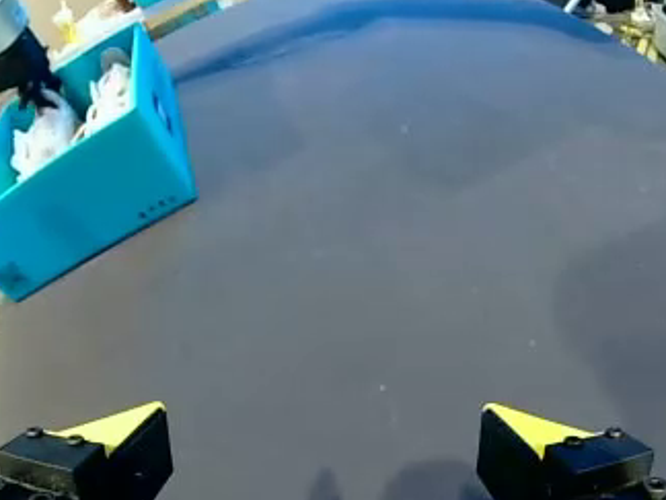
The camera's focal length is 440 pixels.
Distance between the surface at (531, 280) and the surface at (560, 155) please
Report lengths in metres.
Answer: roughly 0.157 m
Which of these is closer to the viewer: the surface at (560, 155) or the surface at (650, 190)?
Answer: the surface at (650, 190)
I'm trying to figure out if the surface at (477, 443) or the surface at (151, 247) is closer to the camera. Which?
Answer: the surface at (477, 443)
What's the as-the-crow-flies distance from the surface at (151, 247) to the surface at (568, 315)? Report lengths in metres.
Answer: roughly 0.421 m
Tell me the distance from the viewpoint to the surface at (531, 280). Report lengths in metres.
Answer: roughly 0.326 m
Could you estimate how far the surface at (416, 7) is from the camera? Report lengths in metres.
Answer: roughly 0.666 m
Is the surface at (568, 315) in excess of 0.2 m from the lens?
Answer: yes
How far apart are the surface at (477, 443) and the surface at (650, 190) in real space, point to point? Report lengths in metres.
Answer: roughly 0.295 m
